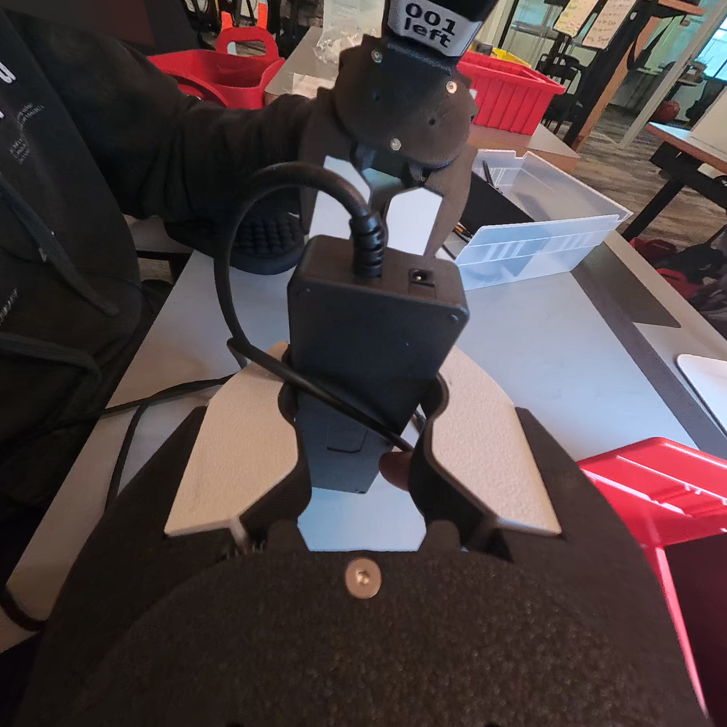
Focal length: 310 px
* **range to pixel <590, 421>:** 31 cm
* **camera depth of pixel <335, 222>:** 16 cm
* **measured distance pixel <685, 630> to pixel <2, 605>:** 42 cm
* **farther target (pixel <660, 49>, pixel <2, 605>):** pixel <660, 49>
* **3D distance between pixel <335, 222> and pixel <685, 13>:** 374 cm
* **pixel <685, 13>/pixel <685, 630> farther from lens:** pixel <685, 13>
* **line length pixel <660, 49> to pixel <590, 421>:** 695 cm
